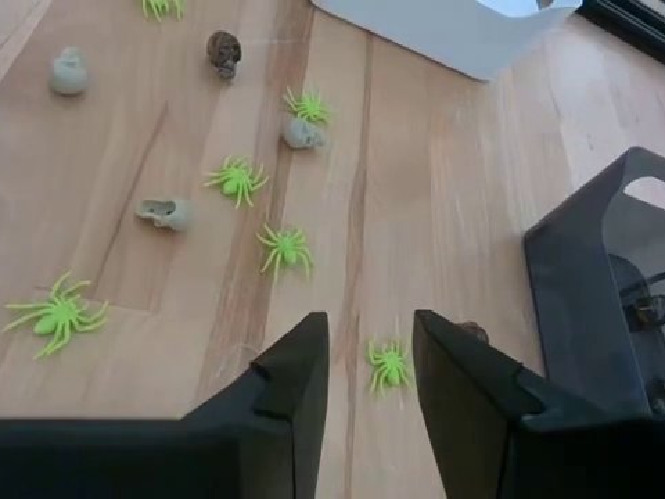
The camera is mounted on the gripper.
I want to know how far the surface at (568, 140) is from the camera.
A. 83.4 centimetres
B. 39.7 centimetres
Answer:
B
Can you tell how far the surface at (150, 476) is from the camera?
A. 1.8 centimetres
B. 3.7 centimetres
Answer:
B
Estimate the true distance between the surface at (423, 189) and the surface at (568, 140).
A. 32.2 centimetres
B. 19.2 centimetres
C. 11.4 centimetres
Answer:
B
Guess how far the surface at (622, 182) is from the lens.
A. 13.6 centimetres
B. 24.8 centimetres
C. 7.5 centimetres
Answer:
B
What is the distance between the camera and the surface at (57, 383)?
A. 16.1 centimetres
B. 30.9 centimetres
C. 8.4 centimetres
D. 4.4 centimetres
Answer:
A
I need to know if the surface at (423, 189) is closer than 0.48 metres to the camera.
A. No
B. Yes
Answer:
B
